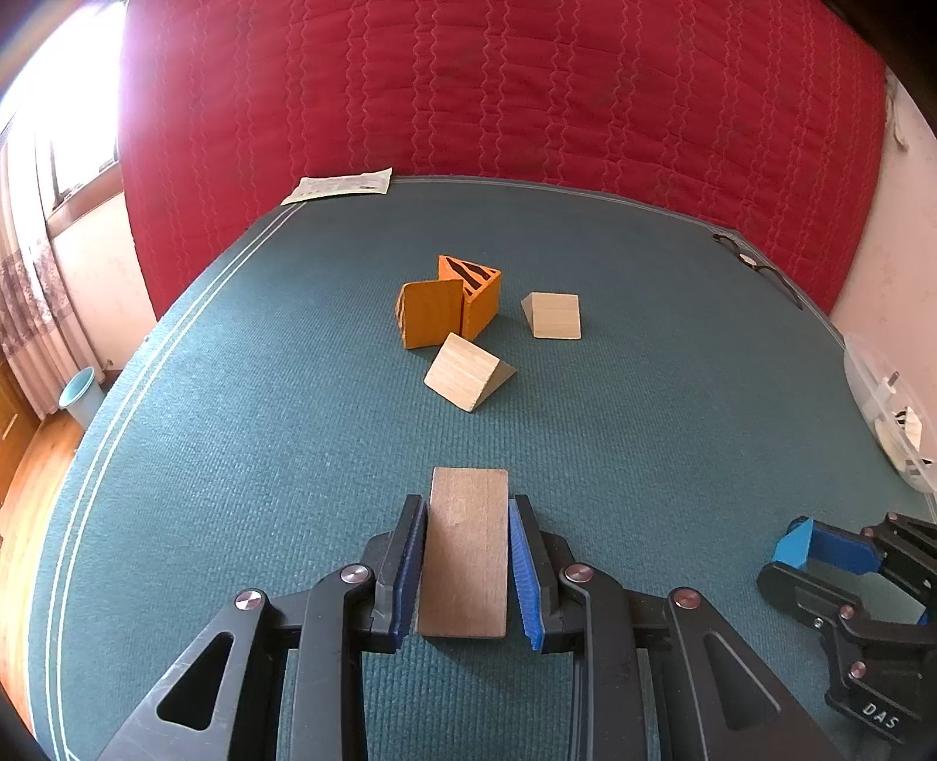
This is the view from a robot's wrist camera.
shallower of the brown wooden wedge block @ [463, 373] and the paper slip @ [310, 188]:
The brown wooden wedge block
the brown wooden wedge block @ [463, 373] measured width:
3 centimetres
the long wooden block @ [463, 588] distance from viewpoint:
10 centimetres
